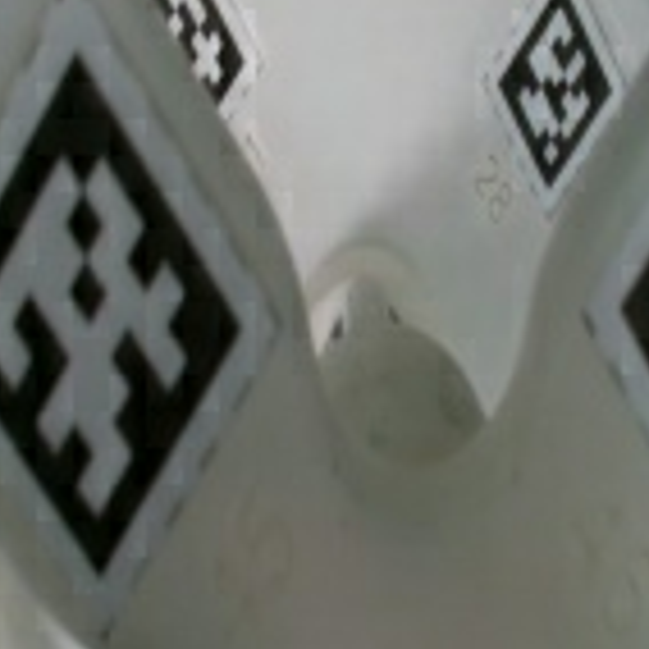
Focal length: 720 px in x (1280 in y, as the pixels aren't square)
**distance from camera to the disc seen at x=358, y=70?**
roughly 17.4 centimeters

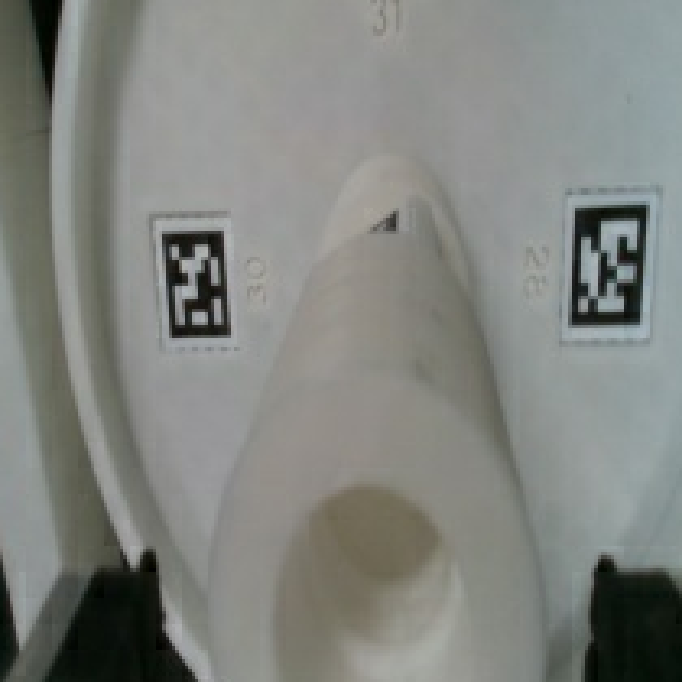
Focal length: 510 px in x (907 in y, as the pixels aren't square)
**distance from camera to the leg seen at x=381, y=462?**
roughly 6.1 centimeters

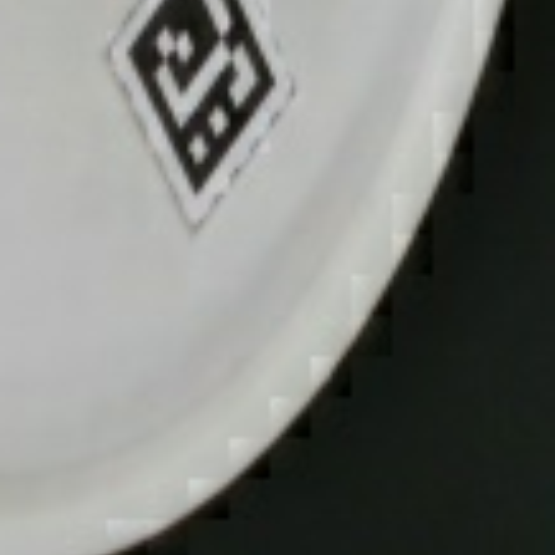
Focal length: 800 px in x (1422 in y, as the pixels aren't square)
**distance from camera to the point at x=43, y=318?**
roughly 16.3 centimeters

